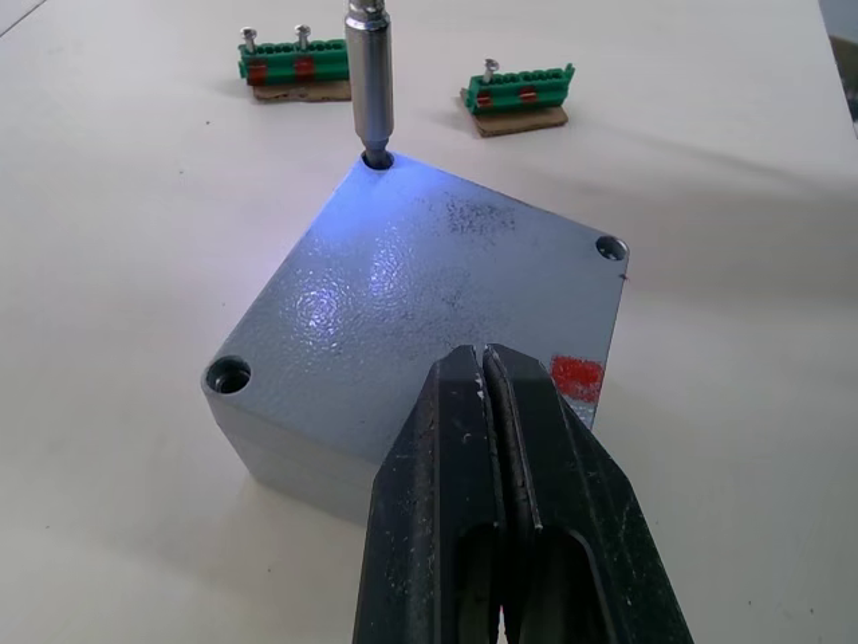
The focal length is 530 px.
Give me a length estimate for the green connector strip located at column 540, row 87. Roughly is fine.
Answer:
4 cm.
How far into the scene is the small screw located at column 492, row 66, counting from the camera? Roughly is fine.
Answer:
20 cm.
camera to the green connector strip located at column 540, row 87 distance pls
Roughly is fine.
Answer:
21 cm.
Would you say the green connector strip located at column 540, row 87 is wider than 3 cm? Answer yes or no.
Answer:
No.
